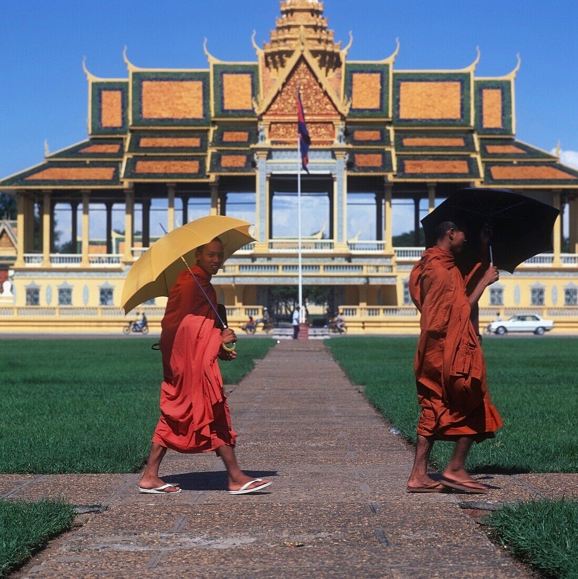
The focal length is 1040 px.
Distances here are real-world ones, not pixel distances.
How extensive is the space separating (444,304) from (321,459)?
7.21ft

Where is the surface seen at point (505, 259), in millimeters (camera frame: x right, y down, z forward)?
(1599, -224, 7664)

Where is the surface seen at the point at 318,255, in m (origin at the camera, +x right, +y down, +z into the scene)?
(1.31, -1.53, 46.06)

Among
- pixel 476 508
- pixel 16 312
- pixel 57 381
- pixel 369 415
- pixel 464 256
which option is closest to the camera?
pixel 476 508

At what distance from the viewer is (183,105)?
5319cm

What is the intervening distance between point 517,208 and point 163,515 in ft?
10.8

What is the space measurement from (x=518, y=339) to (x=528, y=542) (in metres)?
31.3

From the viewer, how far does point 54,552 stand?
530cm

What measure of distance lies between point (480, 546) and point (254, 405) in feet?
25.2

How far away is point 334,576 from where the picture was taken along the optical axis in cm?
481

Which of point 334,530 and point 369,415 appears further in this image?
point 369,415

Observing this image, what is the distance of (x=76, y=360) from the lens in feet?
71.8

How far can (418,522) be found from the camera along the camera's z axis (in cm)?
587

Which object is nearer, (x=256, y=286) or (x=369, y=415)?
(x=369, y=415)

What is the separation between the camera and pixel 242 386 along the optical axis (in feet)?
52.0

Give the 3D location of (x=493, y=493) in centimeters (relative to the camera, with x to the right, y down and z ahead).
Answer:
(132, 132, 670)

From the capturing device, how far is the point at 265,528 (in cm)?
576

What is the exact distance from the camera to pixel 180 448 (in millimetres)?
6766

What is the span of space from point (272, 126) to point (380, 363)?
29.9 m

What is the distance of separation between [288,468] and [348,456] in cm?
82

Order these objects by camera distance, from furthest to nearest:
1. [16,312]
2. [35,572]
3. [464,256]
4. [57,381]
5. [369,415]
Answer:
[16,312], [57,381], [369,415], [464,256], [35,572]

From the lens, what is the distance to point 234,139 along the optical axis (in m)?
50.7

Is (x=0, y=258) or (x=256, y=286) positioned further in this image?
(x=0, y=258)
